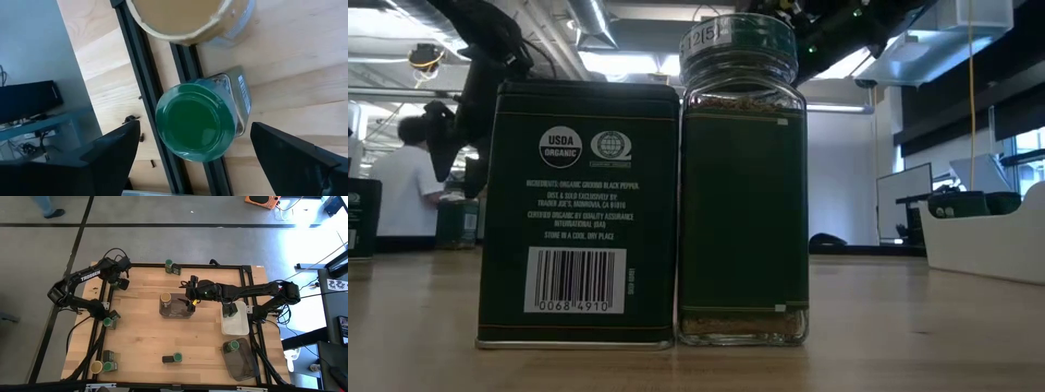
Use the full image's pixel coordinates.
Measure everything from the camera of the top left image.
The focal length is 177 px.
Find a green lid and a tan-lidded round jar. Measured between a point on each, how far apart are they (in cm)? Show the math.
Green lid: pixel (197, 121), depth ≈ 9.7 cm
Tan-lidded round jar: pixel (185, 19), depth ≈ 8.3 cm
Difference in the image plane ≈ 5.0 cm
Depth difference = 9.7 − 8.3 = 1.4 cm
Straight-line distance = √(difference in the image plane² + depth difference²) = √(5.0² + 1.4²) = 5.2 cm
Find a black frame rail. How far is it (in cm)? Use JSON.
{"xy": [145, 82], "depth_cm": 21.9}
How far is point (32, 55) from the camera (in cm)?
173.6
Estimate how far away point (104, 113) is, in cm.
29.1
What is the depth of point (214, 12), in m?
0.077
